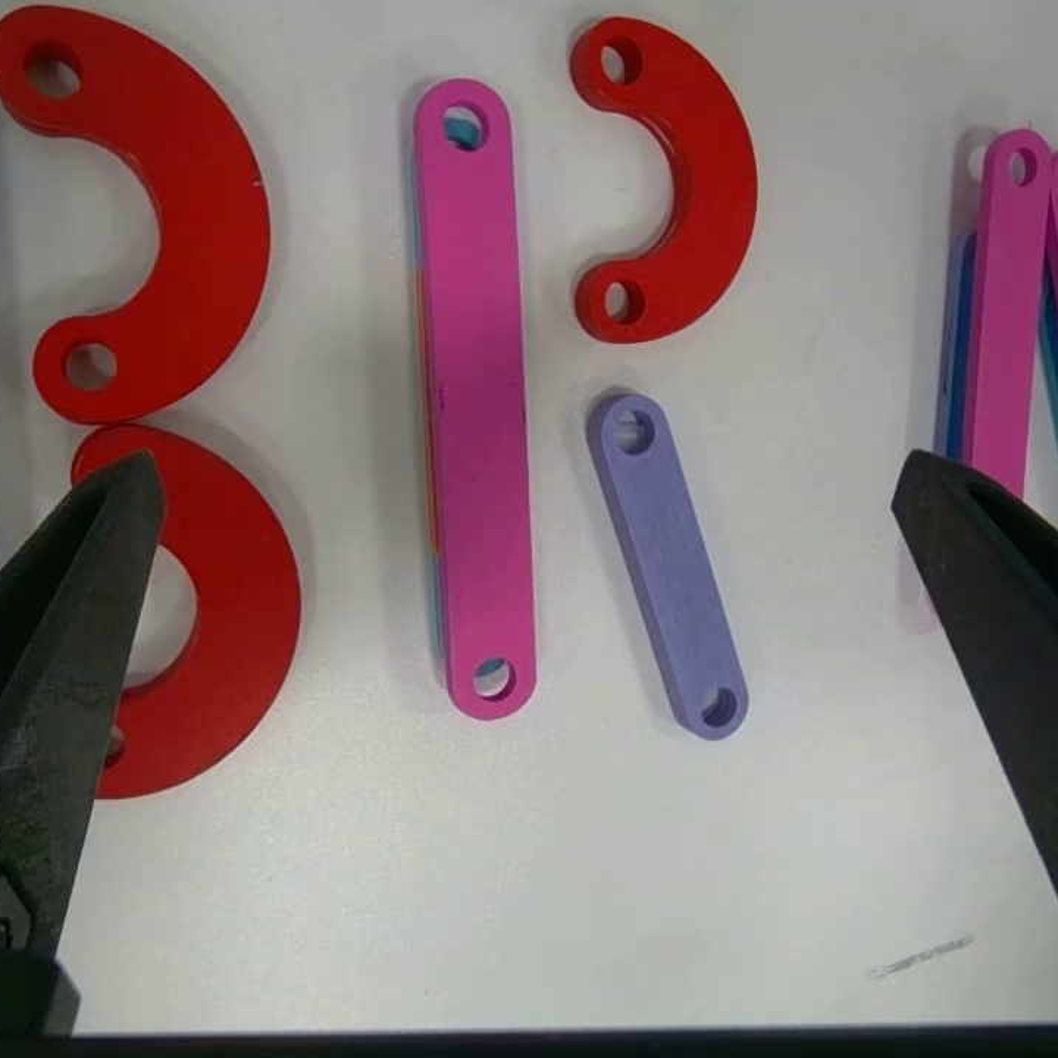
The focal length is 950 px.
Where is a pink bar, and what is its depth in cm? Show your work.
Position in the image: (462, 178)
Opposite edges: (459, 79), (493, 718)
Size in pixels = sqrt((493 - 459)^2 + (718 - 79)^2) = 640 px
Physical size: about 13.2 cm
Distance = focal length * physical size / size in pixels = 950 * 13.2 / 640 = 19.6 cm
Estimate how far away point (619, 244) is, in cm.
21.3
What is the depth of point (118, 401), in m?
0.173
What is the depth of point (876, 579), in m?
0.252
